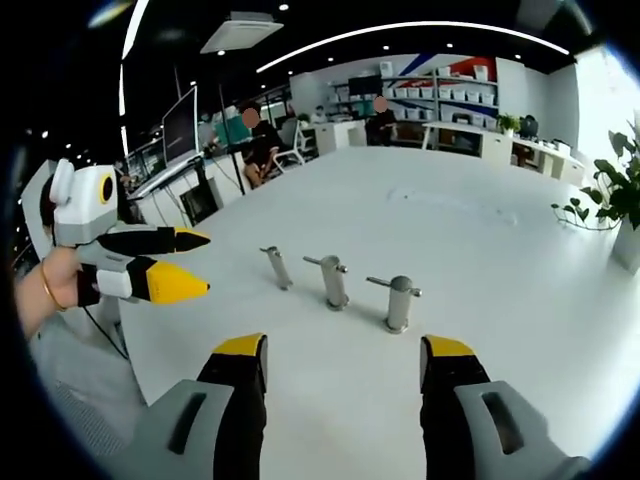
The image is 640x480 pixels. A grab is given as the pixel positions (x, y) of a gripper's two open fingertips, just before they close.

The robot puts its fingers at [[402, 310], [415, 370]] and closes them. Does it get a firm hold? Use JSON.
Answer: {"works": false, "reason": "finger_hits_object"}

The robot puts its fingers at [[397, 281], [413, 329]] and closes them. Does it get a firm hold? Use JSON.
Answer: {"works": true}

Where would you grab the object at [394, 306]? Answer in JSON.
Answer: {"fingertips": [[375, 308], [425, 297]]}

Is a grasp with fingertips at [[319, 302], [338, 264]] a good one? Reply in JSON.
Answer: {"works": true}

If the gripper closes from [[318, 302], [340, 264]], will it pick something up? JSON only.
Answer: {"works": true}

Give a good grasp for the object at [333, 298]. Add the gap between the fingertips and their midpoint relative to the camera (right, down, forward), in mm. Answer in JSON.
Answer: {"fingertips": [[321, 305], [343, 263]], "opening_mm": 64, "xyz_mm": [0, 41, 225]}

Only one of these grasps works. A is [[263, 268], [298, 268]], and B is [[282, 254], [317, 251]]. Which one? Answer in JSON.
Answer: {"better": "A", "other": "misses"}

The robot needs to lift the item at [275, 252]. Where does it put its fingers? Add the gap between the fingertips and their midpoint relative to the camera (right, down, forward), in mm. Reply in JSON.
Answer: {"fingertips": [[264, 270], [296, 267]], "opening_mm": 43, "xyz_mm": [-66, 31, 258]}

